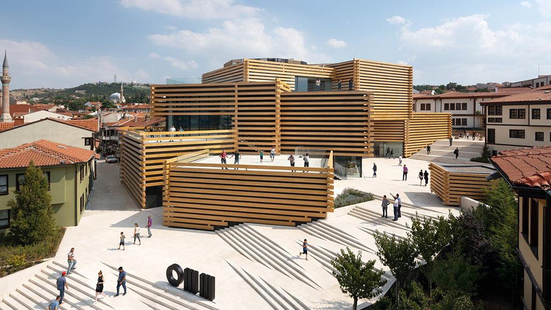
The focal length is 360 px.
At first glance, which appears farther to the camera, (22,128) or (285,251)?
(22,128)

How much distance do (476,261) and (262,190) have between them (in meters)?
11.3

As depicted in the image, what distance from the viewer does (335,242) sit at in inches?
716

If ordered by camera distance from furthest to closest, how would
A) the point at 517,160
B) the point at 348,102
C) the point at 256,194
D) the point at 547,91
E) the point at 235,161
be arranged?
the point at 547,91 → the point at 348,102 → the point at 235,161 → the point at 256,194 → the point at 517,160

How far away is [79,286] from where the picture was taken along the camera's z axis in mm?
15159

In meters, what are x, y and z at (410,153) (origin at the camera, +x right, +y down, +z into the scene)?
(16.64, -0.20, 44.18)

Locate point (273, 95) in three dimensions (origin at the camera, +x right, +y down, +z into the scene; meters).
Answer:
(-0.19, -4.96, 29.96)

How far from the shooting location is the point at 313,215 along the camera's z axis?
67.6ft

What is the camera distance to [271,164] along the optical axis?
80.4 ft

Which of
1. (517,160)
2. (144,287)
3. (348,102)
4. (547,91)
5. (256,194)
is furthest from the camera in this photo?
(547,91)

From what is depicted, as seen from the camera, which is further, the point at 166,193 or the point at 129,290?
the point at 166,193

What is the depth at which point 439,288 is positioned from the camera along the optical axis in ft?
36.3

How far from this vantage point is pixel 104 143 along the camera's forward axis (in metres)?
69.1

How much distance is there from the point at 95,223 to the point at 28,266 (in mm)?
6212

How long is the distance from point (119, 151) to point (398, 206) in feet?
153

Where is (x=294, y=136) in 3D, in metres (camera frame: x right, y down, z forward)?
(1.63, -1.60, 30.66)

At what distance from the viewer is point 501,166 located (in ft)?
31.3

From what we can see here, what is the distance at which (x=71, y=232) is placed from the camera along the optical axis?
2156 centimetres

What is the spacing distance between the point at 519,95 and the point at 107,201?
41096 millimetres

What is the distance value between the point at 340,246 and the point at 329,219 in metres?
3.31

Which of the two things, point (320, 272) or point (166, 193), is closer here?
point (320, 272)

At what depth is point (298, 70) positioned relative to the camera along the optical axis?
37811mm

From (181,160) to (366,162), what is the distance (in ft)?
79.6
